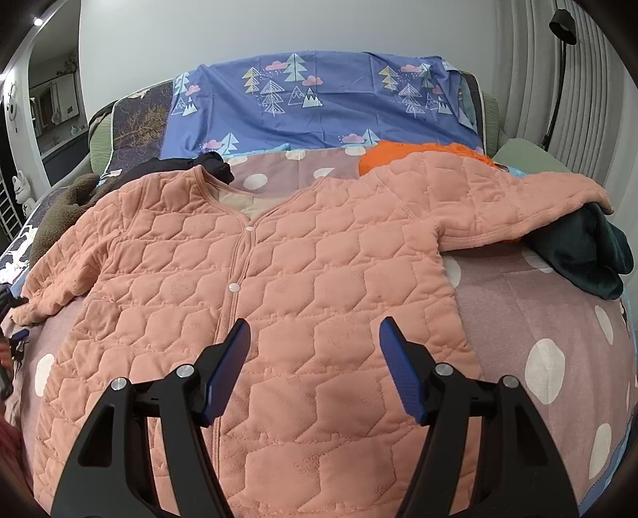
<question>Depth ordering question: the peach quilted jacket near <278, 302> in front of the blue tree-print sheet near <319, 104> relative to the camera?
(1) No (2) Yes</question>
<answer>(2)</answer>
<question>Which is the far one, the black garment near <216, 166> or pixel <398, 358>?
(1) the black garment near <216, 166> (2) pixel <398, 358></question>
<answer>(1)</answer>
<question>How far is the black garment near <216, 166> from the blue tree-print sheet near <319, 104>?
(1) 30.5 centimeters (2) 66.6 centimeters</question>
<answer>(2)</answer>
<question>If I'm looking through this camera, how far away is pixel <359, 153>?
(1) 35.2 centimeters (2) 75.7 centimeters</question>
<answer>(2)</answer>
<question>Measure the peach quilted jacket near <278, 302> to pixel <398, 358>, straight line.
(1) 15.3 centimeters (2) 8.0 centimeters</question>
<answer>(1)</answer>
